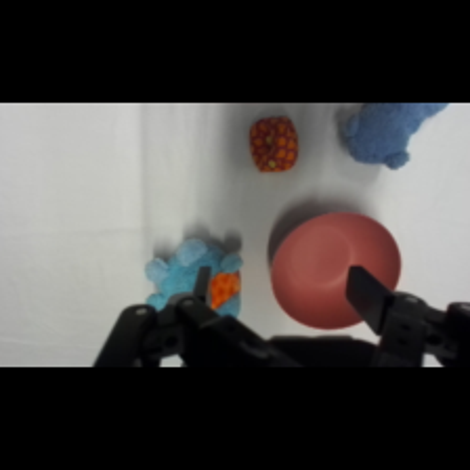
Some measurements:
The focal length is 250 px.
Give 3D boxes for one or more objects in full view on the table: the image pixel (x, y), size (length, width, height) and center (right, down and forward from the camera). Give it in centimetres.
1. red bowl: [309, 271]; [17.7, 15.5, 5.4]; [14.4, 5.1, 38.4] cm

